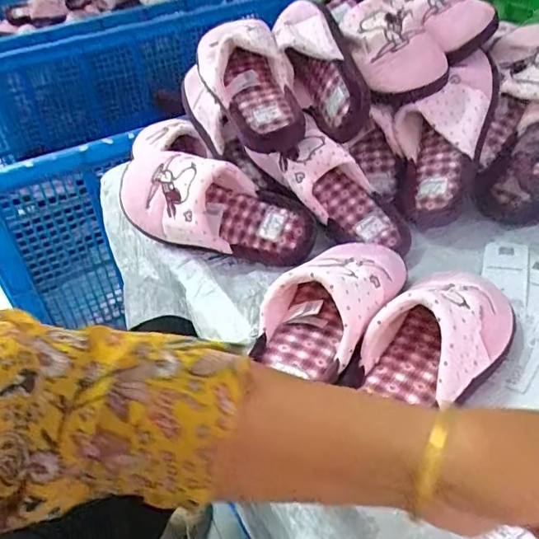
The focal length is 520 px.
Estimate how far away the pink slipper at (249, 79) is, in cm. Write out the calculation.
Edge pixels: (218, 25), (291, 154)
Real span parallel to the image plane ≈ 17.8 cm
Span in pixels = √((291 - 218)² + (154 - 25)²) = 148 px
Depth = focal length × real span / span in pixels = 520 × 17.8 / 148 = 62.5 cm
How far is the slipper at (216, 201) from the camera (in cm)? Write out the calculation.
Edge pixels: (120, 187), (314, 226)
Real span parallel to the image plane ≈ 22.5 cm
Span in pixels = √((314 - 120)² + (226 - 187)²) = 198 px
Depth = focal length × real span / span in pixels = 520 × 22.5 / 198 = 59.1 cm
